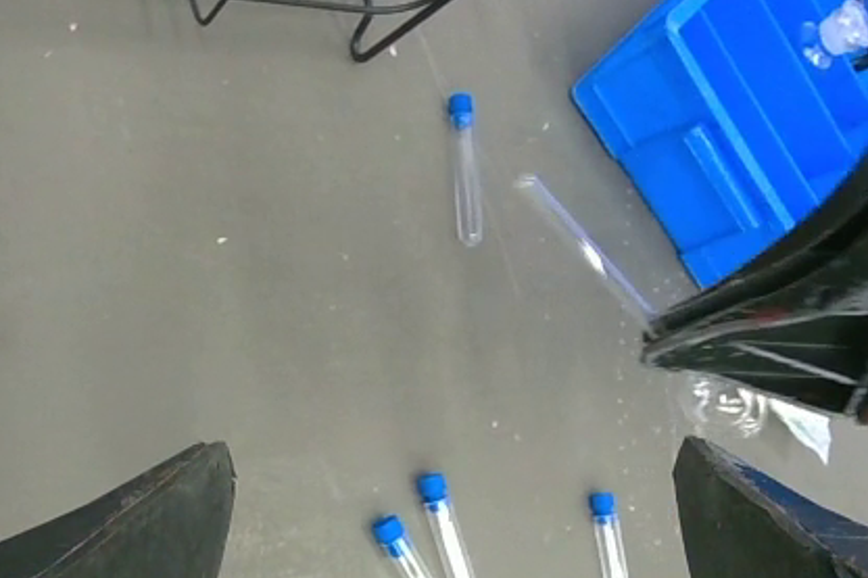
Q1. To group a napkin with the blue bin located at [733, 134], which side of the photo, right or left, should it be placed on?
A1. right

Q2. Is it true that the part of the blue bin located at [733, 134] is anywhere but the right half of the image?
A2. no

